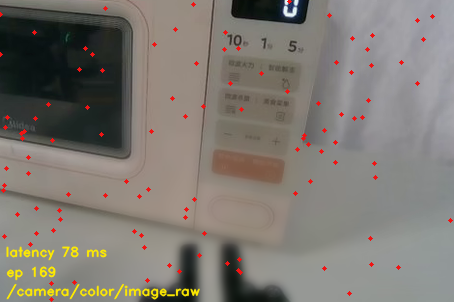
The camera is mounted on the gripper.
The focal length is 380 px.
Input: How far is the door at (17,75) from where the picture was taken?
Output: It's 343 mm away.
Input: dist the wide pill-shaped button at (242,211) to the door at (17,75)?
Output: Somewhere around 235 mm.
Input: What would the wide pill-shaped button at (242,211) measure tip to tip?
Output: I make the wide pill-shaped button at (242,211) about 58 mm.
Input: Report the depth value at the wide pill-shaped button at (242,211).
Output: Estimated at 333 mm.
